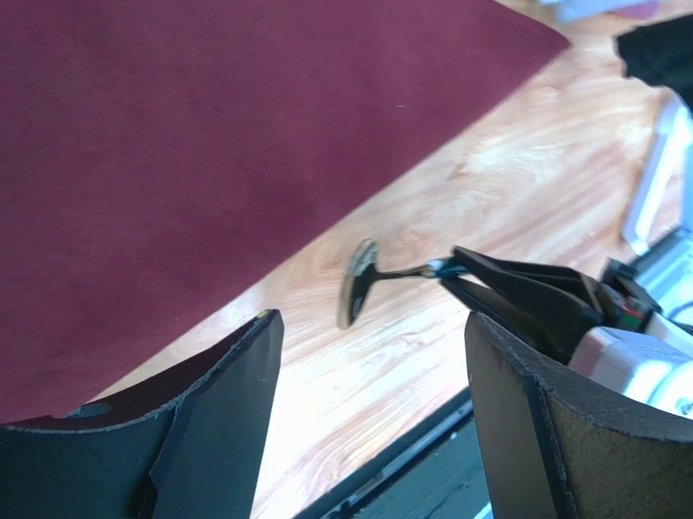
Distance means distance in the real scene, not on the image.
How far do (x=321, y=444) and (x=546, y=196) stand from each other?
0.320 m

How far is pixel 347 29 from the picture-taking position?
290 millimetres

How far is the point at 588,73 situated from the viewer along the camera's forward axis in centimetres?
46.8

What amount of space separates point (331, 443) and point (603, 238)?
41.9cm

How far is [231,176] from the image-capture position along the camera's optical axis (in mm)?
264

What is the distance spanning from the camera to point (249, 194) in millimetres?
271

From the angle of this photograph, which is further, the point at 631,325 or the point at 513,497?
the point at 631,325

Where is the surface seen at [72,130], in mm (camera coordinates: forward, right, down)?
(218, -123, -58)

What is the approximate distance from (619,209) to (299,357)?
47.0 centimetres

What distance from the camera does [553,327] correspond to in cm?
21.5

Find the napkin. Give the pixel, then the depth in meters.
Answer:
(124, 163), 0.232 meters

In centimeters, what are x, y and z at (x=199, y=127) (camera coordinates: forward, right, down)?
(25.0, -7.6, -6.9)

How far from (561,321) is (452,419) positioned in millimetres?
263

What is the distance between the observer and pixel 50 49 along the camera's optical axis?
20.8 centimetres

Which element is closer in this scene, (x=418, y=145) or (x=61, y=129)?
(x=61, y=129)

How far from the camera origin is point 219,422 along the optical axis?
3.56 inches

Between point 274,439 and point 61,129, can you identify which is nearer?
point 61,129

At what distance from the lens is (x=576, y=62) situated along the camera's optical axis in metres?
0.451
